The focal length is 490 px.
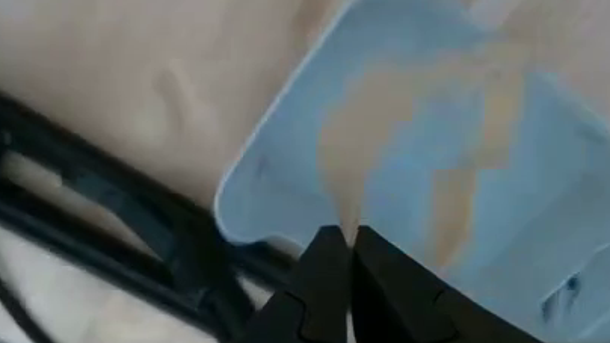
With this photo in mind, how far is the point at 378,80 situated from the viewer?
275 mm

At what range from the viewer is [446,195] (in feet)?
1.00

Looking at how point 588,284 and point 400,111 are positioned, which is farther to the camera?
point 588,284

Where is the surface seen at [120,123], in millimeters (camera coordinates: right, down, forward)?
(-110, -29, 288)

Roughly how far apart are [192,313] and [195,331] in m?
0.04

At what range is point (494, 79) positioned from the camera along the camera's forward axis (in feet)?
0.90

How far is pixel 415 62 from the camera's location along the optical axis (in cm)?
27.0

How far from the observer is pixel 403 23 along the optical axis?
0.856 ft

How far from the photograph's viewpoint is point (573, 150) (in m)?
0.29

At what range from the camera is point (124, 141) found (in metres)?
0.29

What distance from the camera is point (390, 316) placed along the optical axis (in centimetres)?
7.2

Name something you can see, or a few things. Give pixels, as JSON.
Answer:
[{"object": "tan rubber band", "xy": [443, 142]}]

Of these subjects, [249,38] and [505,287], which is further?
[505,287]

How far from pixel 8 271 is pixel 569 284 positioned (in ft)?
1.23

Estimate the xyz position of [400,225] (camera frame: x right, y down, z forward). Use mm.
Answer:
(60, 34, 312)

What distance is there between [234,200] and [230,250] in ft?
0.10

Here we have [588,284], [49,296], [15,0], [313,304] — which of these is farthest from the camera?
[49,296]

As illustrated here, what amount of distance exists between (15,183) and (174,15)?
151 mm
